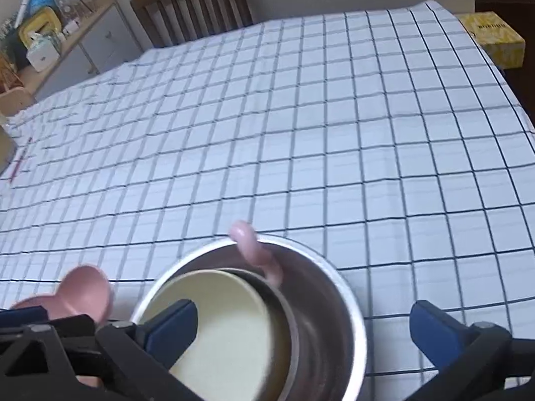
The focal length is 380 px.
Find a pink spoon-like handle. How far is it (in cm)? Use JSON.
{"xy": [255, 255], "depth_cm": 26.1}
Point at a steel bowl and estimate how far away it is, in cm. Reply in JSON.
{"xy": [325, 309], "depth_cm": 26.5}
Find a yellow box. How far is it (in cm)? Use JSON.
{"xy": [504, 46], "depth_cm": 100.8}
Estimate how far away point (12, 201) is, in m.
0.527
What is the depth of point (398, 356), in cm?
26.8
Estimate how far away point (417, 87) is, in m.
0.439
